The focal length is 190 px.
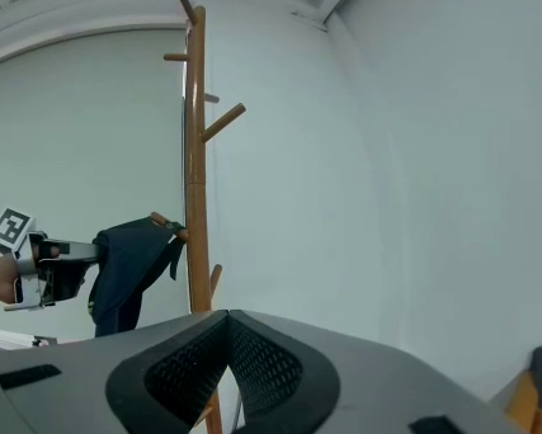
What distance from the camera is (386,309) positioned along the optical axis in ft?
3.085

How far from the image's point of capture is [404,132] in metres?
0.800

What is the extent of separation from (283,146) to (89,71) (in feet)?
3.741

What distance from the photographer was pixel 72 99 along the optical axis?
22.19 inches

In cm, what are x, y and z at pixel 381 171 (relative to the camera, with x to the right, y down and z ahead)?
(57.5, -22.6, 93.7)

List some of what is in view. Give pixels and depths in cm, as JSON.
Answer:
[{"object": "rack", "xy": [193, 140], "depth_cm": 28.0}, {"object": "cap", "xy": [127, 264], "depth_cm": 22.9}]

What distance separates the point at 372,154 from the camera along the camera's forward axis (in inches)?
38.12

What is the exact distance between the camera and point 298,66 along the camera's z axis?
860 mm

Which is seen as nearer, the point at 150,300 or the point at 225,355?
the point at 225,355

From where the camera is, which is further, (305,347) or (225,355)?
(225,355)

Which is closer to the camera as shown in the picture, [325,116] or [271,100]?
[271,100]

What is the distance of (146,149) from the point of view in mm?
747

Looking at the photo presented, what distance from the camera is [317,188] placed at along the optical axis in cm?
83.1

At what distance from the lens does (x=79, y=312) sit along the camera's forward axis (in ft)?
1.821

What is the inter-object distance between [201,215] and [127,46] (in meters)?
1.254

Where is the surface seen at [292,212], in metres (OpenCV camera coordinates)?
(0.087, -0.018, 0.777)

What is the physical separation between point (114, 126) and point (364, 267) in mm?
1418

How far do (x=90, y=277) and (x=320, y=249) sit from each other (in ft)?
3.348
